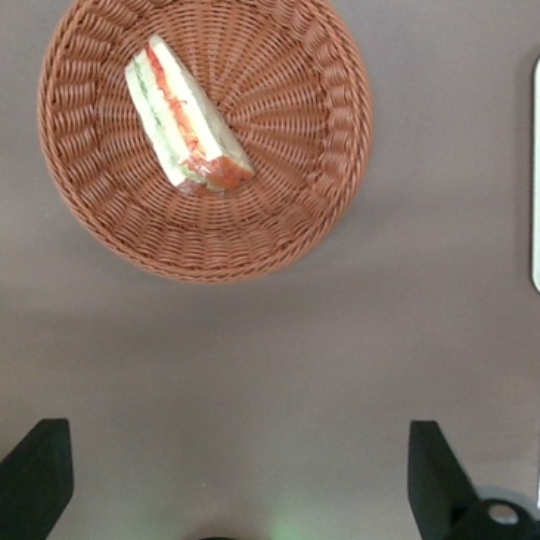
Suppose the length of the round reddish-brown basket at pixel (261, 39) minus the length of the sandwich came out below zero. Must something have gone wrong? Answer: yes
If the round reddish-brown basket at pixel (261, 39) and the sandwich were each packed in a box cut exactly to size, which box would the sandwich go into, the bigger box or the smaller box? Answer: the smaller box
